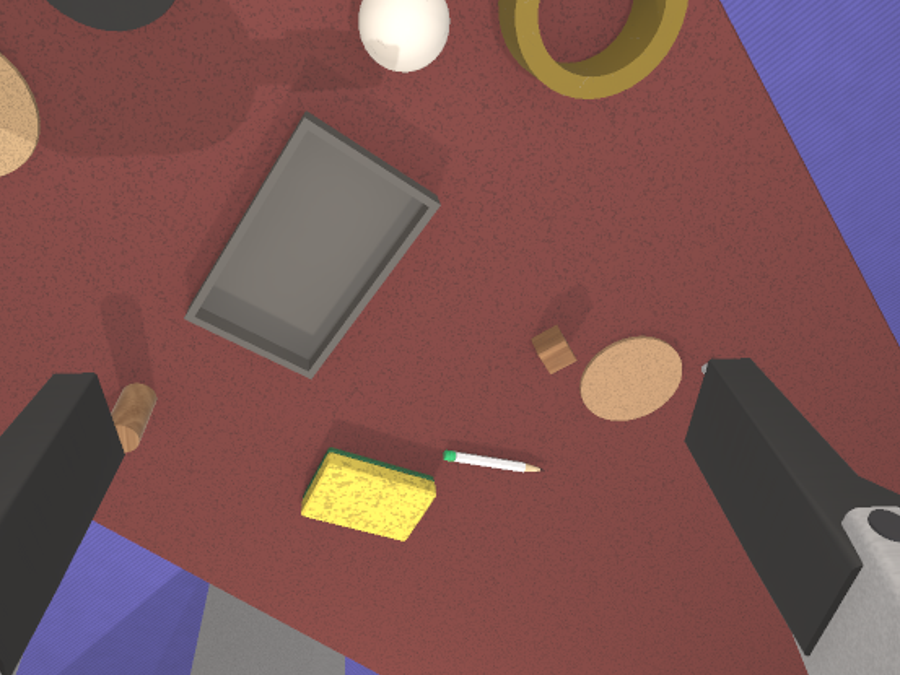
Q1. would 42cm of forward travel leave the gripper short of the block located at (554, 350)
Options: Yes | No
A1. No

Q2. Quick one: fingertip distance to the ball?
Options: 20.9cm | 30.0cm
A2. 30.0cm

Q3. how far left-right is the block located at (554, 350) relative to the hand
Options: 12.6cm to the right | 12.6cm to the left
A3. 12.6cm to the right

